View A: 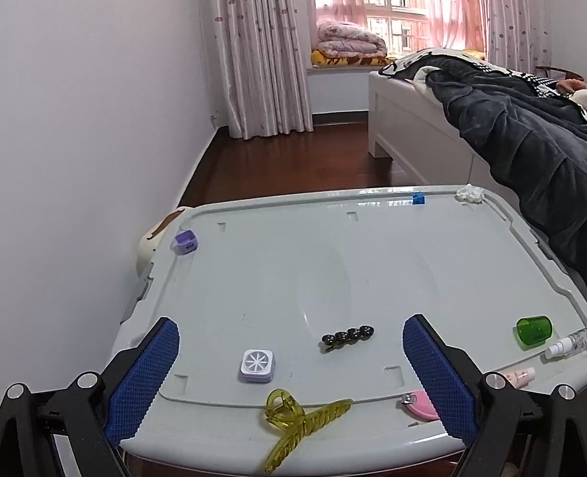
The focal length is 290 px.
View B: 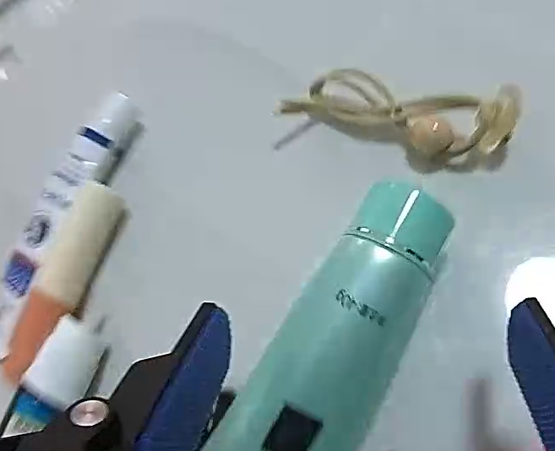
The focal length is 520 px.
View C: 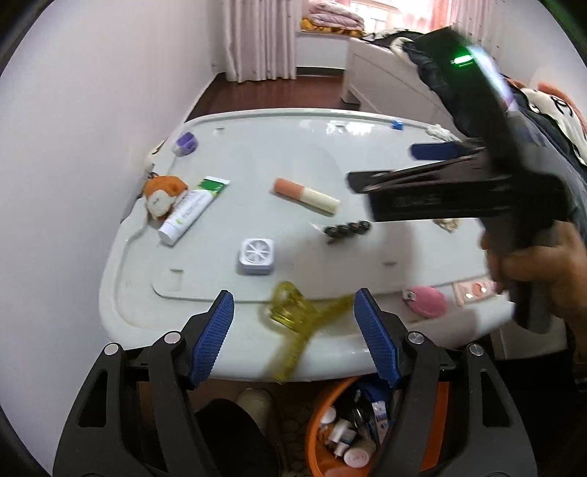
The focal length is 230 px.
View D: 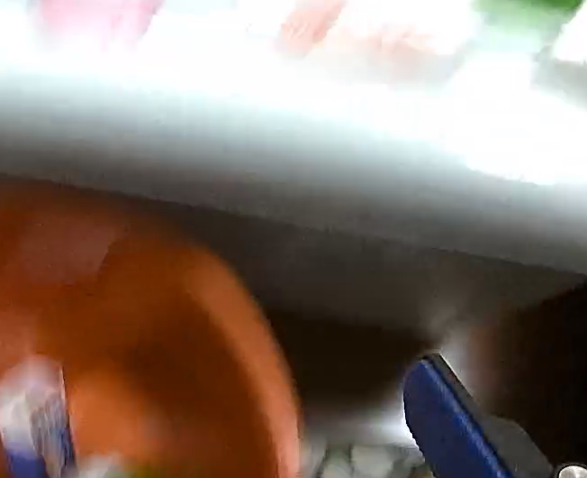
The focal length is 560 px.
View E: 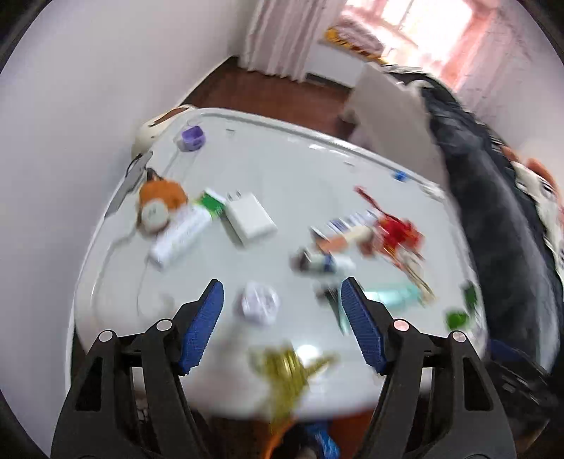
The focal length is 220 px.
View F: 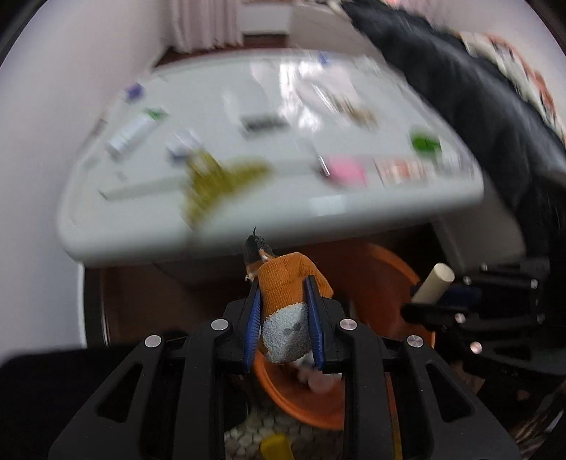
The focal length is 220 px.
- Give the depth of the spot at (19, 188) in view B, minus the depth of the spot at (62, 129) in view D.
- 5.1 cm
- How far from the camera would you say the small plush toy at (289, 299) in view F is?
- 10.6 cm
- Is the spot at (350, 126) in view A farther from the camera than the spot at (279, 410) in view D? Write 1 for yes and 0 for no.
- 1
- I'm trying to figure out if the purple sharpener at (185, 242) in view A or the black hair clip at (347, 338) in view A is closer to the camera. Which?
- The black hair clip
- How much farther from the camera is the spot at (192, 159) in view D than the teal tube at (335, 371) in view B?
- 3.3 cm
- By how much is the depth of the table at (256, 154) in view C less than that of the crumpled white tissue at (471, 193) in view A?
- 15.5 cm
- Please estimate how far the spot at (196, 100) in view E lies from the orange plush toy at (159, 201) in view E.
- 110.3 cm
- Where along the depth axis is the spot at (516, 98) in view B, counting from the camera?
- 17.6 cm
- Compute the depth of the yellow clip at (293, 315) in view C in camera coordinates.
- 16.9 cm
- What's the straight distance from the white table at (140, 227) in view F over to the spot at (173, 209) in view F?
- 3.7 cm
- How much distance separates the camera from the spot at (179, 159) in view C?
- 31.5 cm
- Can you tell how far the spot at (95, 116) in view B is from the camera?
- 20.0 cm
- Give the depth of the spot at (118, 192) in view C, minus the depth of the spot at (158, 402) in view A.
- 21.5 cm
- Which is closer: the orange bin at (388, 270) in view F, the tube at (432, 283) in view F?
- The tube
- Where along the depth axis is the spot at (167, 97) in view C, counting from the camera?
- 69.5 cm
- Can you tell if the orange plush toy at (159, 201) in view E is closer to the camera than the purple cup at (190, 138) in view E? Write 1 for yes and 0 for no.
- 1
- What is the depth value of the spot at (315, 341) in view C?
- 17.4 cm
